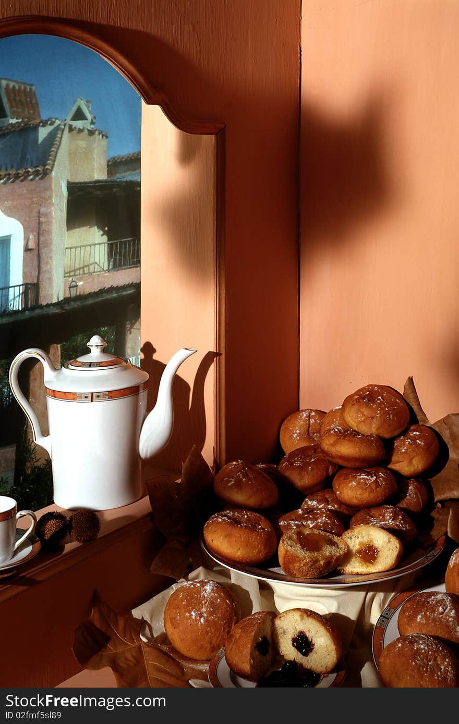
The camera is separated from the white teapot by 1.17 m.
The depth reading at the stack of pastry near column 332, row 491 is 1.23 m.
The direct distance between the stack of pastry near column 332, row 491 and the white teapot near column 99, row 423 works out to 0.30 m.
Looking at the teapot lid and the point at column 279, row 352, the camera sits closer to the teapot lid.
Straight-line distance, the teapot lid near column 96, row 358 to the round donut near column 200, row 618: 0.33 m.
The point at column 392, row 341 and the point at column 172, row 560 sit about 0.46 m from each other.
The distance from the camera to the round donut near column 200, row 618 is 1.06 m.
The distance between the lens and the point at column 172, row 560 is 1.18 m.
